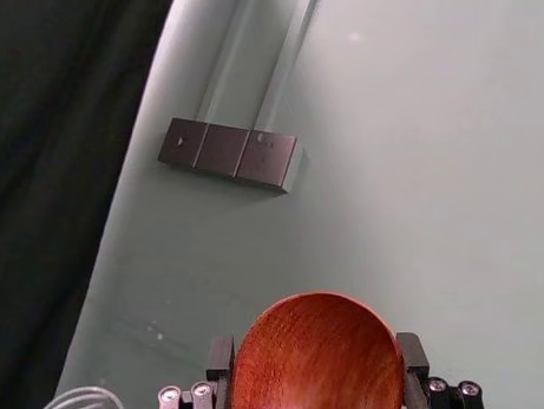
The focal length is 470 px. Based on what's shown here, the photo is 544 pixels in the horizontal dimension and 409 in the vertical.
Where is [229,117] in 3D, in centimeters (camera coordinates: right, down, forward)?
(-7.9, -16.3, 86.7)

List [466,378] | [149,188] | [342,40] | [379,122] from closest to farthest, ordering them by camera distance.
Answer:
[466,378], [379,122], [342,40], [149,188]

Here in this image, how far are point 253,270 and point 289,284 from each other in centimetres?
6.9

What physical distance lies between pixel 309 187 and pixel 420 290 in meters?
0.236

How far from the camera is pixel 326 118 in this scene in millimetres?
780

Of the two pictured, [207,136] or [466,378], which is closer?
[466,378]

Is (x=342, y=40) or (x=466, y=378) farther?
(x=342, y=40)

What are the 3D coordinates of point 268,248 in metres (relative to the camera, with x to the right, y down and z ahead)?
(-0.005, 0.072, 0.766)

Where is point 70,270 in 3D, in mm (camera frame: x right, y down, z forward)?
(-345, 111, 807)

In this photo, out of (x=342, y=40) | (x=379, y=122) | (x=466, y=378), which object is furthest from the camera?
(x=342, y=40)

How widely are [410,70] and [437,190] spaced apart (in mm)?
208

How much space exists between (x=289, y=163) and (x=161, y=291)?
12.79 inches

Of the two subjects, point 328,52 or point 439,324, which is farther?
point 328,52

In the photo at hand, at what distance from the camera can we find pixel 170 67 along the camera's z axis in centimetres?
90.6

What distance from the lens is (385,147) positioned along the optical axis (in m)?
0.724

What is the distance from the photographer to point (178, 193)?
2.856 ft

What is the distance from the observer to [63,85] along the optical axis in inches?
31.82

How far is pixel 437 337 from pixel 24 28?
78.1 cm

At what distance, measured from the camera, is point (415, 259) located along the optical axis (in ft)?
2.182

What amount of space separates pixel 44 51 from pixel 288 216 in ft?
1.618

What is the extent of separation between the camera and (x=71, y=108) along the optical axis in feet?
2.718

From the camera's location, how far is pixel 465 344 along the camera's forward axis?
61.3 centimetres

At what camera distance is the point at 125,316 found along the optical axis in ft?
2.797
